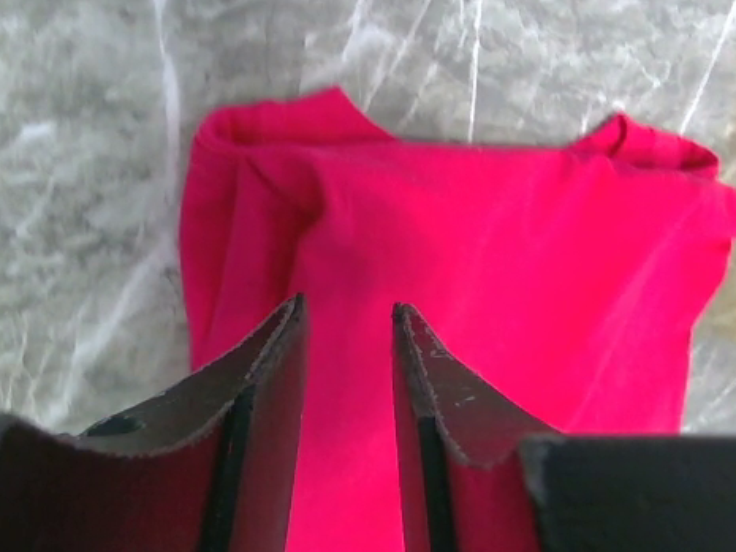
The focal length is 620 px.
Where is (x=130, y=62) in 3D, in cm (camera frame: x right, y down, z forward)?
(-6.1, -5.5, 15.5)

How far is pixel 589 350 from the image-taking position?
10.20 inches

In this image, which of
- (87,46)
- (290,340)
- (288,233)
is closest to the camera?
(290,340)

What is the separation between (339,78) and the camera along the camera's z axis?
0.618 ft

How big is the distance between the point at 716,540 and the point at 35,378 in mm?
179

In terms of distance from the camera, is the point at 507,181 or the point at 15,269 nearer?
the point at 15,269

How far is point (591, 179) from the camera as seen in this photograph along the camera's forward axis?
24.1 cm

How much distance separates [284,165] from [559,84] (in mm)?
131

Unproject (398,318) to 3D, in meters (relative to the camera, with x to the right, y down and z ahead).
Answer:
(0.006, 0.009, 0.133)

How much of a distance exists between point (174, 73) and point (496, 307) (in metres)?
0.136

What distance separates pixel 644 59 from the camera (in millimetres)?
265

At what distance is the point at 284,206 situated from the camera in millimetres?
175

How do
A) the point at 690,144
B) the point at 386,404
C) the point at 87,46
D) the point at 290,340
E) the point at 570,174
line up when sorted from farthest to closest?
the point at 690,144 > the point at 570,174 > the point at 386,404 > the point at 87,46 > the point at 290,340

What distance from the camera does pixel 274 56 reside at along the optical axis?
0.175m

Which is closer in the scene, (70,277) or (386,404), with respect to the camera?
(70,277)

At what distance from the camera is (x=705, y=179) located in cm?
26.4

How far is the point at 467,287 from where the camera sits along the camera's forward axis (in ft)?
0.696

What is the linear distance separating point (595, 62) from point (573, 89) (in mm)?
16

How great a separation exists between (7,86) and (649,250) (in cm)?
23.4

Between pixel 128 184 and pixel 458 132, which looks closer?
pixel 128 184

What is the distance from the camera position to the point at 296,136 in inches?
7.16

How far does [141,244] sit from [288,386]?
0.079m

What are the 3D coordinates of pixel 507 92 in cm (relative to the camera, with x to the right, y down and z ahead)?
(5.2, -6.9, 22.8)
